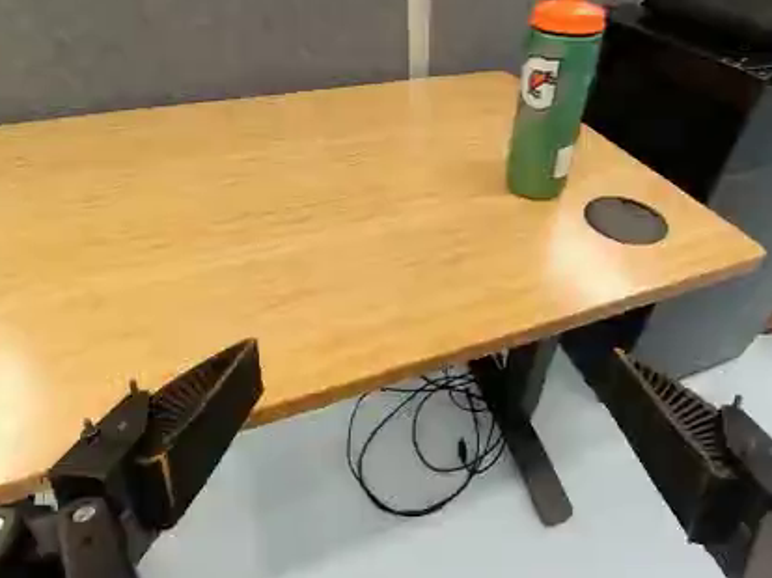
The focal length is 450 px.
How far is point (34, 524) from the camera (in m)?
0.10
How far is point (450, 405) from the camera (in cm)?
110.0
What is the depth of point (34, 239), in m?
0.45
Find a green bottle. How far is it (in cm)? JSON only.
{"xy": [567, 23], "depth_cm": 40.2}
